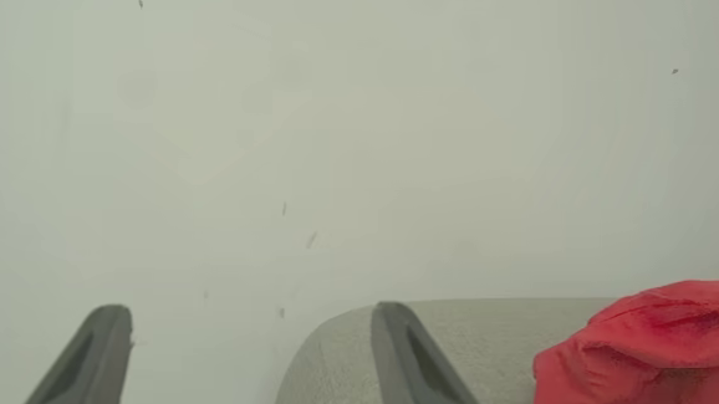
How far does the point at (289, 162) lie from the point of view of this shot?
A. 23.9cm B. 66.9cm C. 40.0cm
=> B.
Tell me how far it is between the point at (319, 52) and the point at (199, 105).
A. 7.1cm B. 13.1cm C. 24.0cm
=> B.
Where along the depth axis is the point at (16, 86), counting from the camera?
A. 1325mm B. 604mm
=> B.
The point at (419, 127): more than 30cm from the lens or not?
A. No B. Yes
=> B.
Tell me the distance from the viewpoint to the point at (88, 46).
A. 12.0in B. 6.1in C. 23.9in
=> C.
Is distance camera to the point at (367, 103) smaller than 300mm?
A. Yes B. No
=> B.
